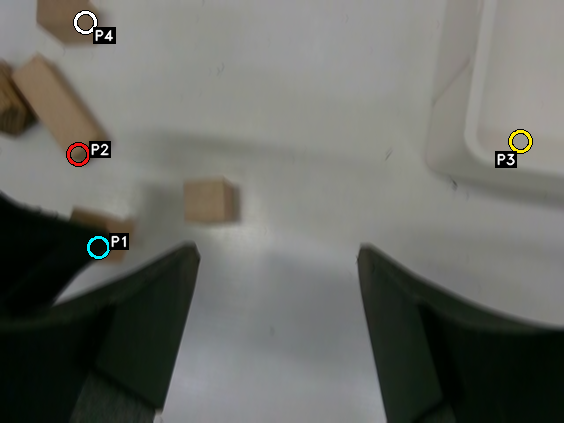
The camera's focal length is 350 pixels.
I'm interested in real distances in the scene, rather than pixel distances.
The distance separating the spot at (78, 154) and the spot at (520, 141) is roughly 340 mm.
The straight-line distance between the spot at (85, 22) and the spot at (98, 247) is 188 mm.
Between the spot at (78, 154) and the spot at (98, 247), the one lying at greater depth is the spot at (78, 154).
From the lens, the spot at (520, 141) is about 259 mm away.
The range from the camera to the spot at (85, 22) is 273 mm.
